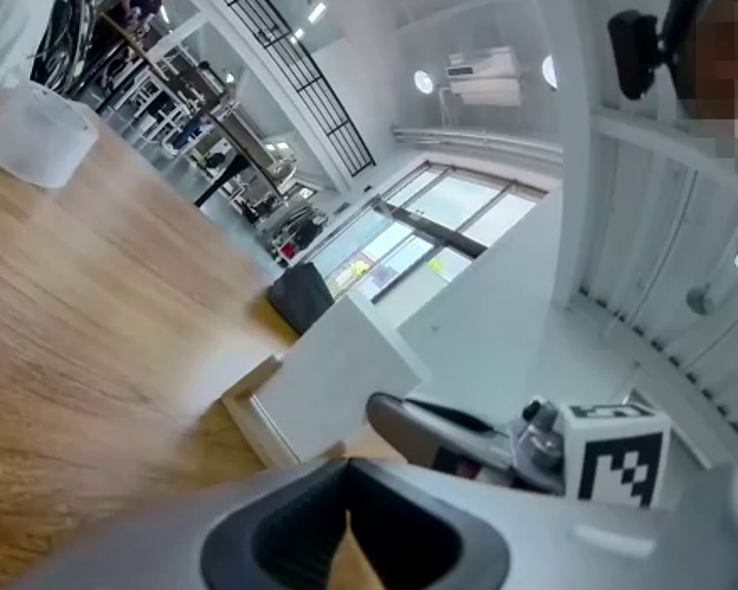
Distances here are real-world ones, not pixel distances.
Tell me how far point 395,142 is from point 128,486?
7.404m

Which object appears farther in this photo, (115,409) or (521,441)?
(521,441)

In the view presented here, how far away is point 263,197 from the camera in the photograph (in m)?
5.470

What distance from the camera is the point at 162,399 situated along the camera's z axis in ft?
0.419

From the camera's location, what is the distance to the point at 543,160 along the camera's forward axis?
366.6cm

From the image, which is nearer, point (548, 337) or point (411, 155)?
point (548, 337)

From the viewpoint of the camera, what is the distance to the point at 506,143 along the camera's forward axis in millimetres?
3961

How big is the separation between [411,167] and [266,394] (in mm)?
6233

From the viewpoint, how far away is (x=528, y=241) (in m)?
3.106

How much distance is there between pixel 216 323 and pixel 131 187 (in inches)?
11.61

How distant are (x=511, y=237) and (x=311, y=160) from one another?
4.655 m

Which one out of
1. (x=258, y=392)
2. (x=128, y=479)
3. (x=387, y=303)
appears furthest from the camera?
(x=387, y=303)

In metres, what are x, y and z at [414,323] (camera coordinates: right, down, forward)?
(0.574, 0.353, 3.165)

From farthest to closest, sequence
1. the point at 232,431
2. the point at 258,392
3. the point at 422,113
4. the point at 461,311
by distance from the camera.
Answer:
1. the point at 422,113
2. the point at 461,311
3. the point at 258,392
4. the point at 232,431

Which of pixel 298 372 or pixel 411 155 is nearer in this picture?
pixel 298 372

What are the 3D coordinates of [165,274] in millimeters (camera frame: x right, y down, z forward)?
(-231, -30, 239)

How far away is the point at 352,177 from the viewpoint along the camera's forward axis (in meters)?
6.174

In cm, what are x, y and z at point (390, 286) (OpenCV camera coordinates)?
(34.7, -13.6, 403.1)

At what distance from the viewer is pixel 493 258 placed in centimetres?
320.2

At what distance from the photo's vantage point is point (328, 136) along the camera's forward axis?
211.41 inches

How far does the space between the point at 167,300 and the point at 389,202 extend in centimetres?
569.9

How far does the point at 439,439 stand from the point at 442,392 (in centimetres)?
270.9

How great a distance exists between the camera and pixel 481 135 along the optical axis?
4.274 metres
